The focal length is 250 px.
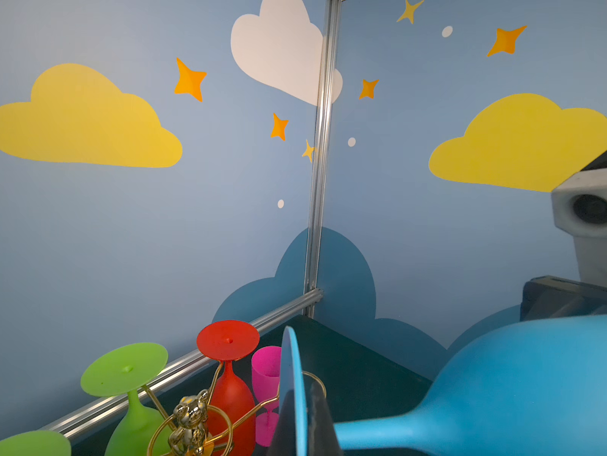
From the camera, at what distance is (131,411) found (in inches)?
9.99

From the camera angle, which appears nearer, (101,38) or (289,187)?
(101,38)

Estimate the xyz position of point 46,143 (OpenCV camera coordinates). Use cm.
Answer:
(-36.4, -11.0, 37.1)

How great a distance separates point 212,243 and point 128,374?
0.389m

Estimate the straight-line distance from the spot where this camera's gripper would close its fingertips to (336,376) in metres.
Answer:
0.655

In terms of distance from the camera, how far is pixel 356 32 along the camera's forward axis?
75.8 centimetres

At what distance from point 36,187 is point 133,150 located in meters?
0.140

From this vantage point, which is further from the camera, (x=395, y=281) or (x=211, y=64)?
(x=395, y=281)

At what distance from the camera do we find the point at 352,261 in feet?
2.772

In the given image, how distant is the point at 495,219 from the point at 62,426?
0.929 m

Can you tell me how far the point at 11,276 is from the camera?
0.361 metres

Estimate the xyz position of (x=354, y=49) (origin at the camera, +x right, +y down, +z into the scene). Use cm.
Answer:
(14.1, -46.0, 76.6)

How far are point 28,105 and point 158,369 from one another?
1.231 ft

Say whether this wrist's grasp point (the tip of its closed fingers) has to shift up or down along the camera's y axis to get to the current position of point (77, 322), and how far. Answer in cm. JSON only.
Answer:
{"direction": "down", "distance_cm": 9.4}

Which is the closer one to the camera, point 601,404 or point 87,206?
point 601,404

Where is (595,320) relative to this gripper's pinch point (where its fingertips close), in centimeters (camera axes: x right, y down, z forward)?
(12.1, -2.5, 1.4)

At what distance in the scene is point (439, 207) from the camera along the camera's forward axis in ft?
2.200

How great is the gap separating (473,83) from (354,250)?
48.4 cm

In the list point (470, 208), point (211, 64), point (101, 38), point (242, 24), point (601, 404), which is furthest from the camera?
point (470, 208)

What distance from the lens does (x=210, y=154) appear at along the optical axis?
0.569 m

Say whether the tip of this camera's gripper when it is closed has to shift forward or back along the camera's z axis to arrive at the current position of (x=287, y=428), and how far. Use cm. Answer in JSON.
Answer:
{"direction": "back", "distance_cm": 2.2}

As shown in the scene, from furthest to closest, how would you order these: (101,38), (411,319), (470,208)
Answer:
(411,319) > (470,208) > (101,38)

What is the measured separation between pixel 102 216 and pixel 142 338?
0.250 metres

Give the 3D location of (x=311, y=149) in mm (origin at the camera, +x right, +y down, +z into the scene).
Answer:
(23, -227, 839)

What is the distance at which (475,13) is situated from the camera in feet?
1.966

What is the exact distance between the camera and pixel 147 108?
0.462 meters

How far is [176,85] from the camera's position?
1.618 ft
